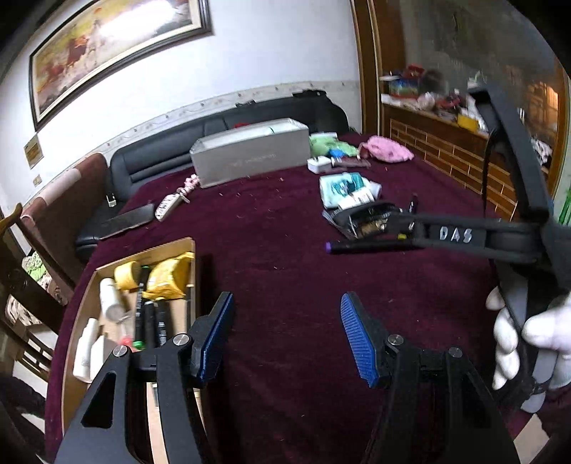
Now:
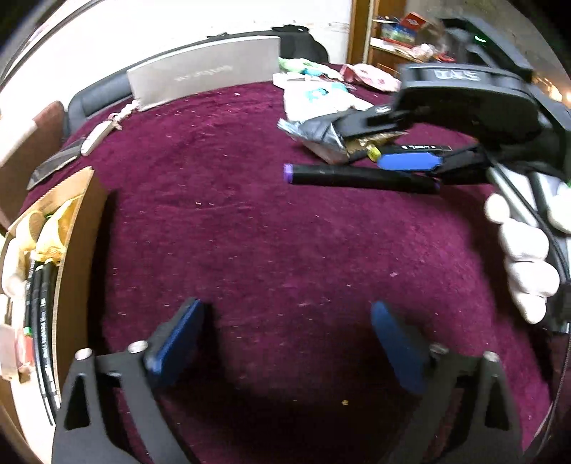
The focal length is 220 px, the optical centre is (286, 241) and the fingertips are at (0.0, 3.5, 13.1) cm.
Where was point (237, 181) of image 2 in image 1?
[297, 252]
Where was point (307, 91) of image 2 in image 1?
[335, 184]
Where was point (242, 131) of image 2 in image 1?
[294, 215]
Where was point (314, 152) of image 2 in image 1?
[343, 233]
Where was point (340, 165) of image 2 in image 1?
[359, 240]
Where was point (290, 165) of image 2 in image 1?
[329, 243]
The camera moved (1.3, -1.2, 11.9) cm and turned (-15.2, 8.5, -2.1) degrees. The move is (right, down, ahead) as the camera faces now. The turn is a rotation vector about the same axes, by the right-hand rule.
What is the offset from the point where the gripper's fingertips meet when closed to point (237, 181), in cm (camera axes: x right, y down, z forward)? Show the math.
Same point in image 1: (297, 252)
Lens distortion: too large to triangulate
Estimated depth ≈ 17.5 cm
Right of the camera ≈ -4.1 cm
Down from the camera ≈ -5.0 cm
Offset = (right, down, depth) − fingertips = (-4.1, -5.0, 17.5) − (0.0, 3.5, 13.1) = (-4.1, -8.5, 4.4) cm
If I closed now, would that point be between the fingertips? no
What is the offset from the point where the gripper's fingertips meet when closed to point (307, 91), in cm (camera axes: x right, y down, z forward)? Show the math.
Same point in image 1: (335, 184)
Lens distortion: too large to triangulate
Estimated depth ≈ 21.7 cm
Right of the camera ≈ 2.5 cm
Down from the camera ≈ -17.9 cm
Offset = (right, down, depth) − fingertips = (2.5, -17.9, 21.7) − (0.0, 3.5, 13.1) = (2.5, -21.4, 8.6) cm
If I closed now, would that point be between the fingertips? no
